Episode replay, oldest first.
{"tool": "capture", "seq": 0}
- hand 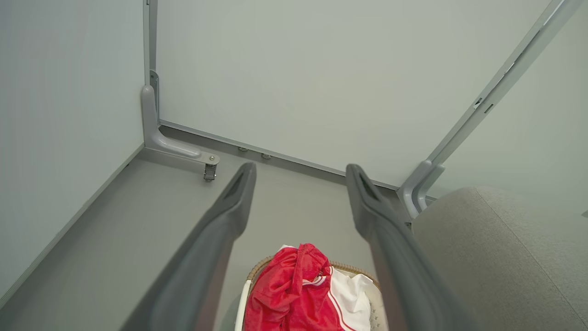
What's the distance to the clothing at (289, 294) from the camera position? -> 359 mm
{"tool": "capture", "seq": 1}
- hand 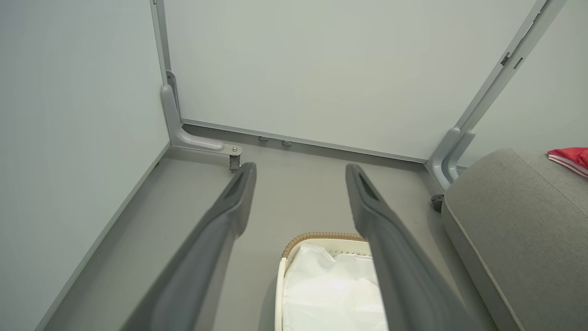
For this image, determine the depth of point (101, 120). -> 375 mm
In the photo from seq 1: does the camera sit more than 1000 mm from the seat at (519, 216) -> no
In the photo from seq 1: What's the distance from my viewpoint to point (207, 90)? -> 691 mm
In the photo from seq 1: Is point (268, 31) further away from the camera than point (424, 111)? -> no
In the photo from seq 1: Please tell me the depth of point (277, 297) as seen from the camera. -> 326 mm
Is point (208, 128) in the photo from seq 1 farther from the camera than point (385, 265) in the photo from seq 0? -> yes
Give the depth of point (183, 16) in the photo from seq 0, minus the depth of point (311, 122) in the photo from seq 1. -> -212 mm
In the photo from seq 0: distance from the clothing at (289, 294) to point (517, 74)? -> 875 mm
